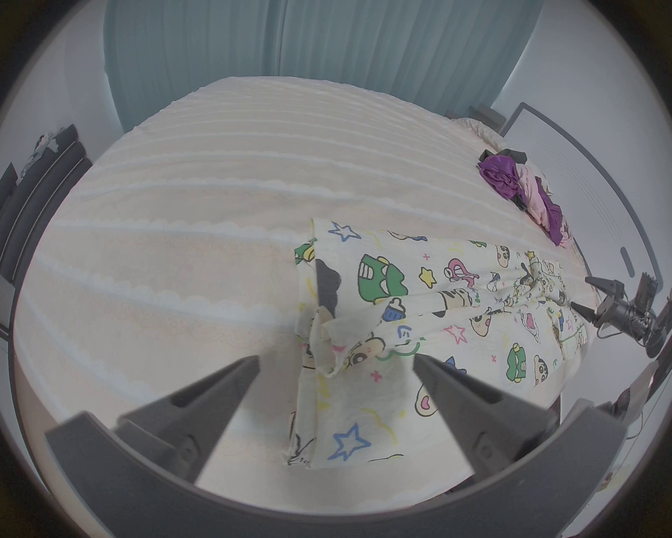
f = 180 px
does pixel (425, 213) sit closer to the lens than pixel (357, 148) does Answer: Yes.
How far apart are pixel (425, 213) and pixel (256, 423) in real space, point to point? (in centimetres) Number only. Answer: 29.3
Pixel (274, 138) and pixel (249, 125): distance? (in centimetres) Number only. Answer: 9.2
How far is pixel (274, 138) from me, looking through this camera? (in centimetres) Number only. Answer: 26.6
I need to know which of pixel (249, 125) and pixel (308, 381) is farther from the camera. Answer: pixel (249, 125)
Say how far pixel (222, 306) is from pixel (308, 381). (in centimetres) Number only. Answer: 8.6
